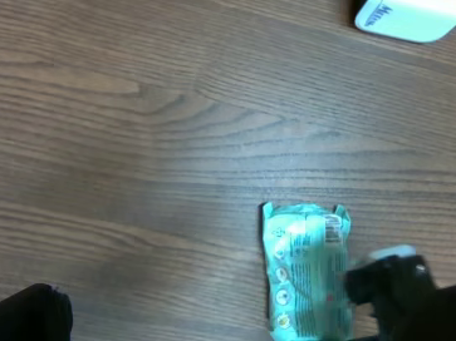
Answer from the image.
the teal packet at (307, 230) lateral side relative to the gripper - Right
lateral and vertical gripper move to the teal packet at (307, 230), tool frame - Right: 0.05m and down: 0.14m
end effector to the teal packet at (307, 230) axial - 0.23m
